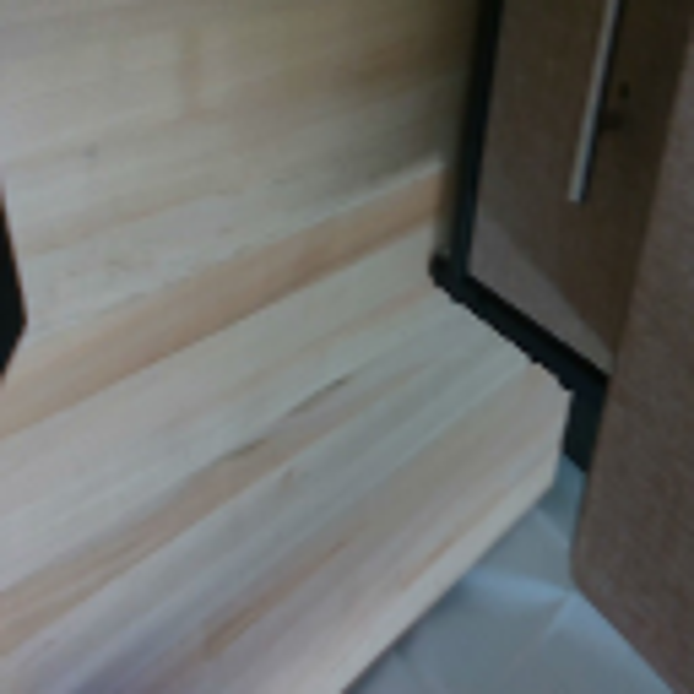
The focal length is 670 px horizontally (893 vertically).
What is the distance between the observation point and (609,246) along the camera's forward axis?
0.509m

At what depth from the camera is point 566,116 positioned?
0.509 metres

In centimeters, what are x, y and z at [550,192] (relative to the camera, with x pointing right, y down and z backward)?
(15.9, -9.0, -52.9)

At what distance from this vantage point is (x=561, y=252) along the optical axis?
531 mm

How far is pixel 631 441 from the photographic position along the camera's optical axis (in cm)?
33.6

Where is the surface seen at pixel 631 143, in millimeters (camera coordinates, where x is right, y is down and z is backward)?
(204, -109, -486)

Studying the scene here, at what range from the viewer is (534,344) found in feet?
1.873

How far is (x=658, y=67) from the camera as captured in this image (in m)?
0.466

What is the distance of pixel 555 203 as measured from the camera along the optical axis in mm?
527

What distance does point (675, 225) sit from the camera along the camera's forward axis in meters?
0.304

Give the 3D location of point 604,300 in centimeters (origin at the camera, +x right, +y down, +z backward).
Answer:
(19.9, -2.6, -52.2)

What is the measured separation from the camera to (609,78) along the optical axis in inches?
19.02
